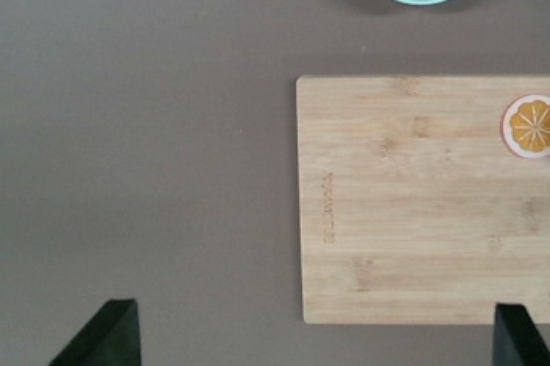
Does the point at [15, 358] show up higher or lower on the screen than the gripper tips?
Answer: The point at [15, 358] is lower in the picture.
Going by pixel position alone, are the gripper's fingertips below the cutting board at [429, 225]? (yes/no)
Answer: Yes.
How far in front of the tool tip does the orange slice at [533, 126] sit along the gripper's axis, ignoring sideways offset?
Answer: Around 36.9 cm to go.
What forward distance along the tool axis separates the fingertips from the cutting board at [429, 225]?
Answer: The cutting board at [429, 225] is 38.2 cm ahead.
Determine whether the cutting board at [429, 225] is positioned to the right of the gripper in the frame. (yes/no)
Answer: yes
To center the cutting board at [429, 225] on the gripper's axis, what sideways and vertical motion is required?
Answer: Move 7.6 cm to the right and 10.1 cm down.
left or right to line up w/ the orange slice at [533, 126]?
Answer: Right.
